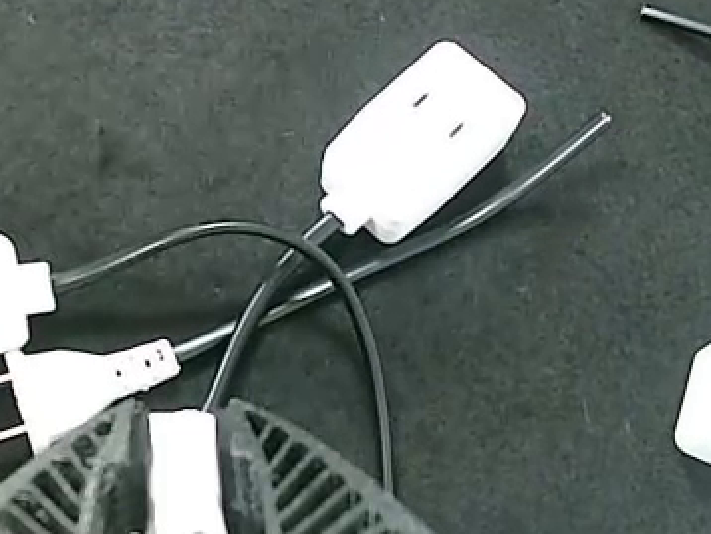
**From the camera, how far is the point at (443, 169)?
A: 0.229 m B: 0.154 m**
A

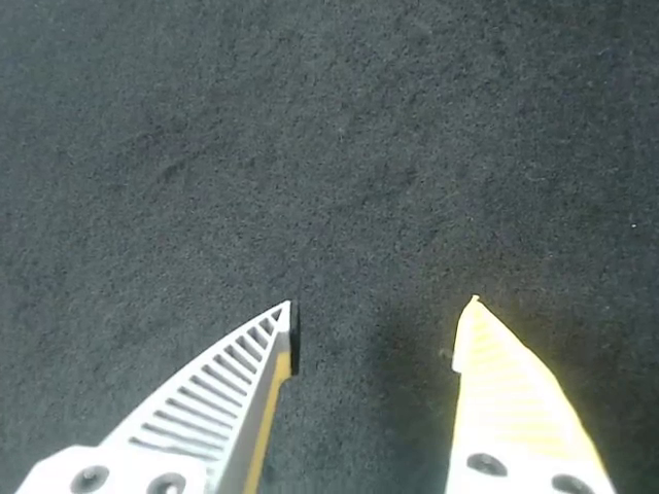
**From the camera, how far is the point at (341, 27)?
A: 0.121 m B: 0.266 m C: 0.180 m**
C

